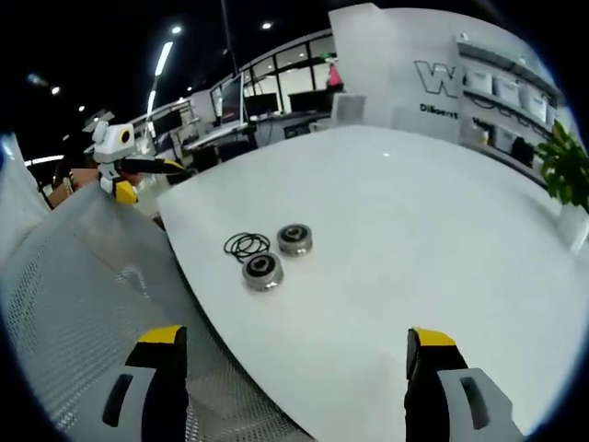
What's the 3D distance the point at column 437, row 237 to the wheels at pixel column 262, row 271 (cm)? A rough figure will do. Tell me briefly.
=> About 23 cm, straight-line.
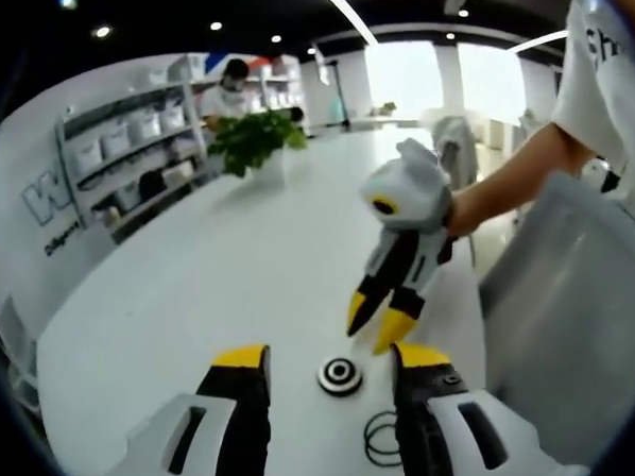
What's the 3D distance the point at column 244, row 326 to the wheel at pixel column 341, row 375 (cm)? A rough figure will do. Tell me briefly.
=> About 16 cm, straight-line.
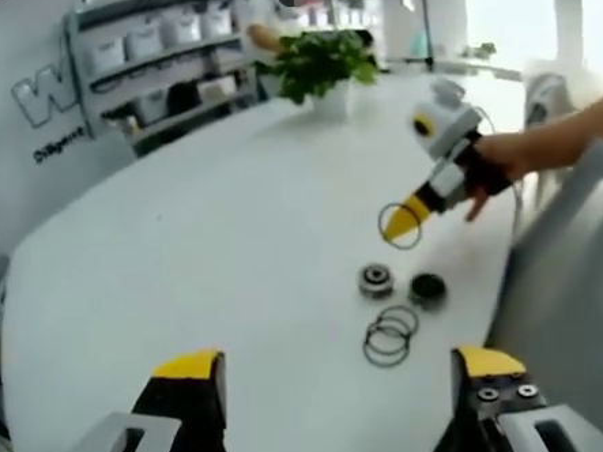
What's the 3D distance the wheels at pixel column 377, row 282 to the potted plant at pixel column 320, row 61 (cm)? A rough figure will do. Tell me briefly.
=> About 72 cm, straight-line.
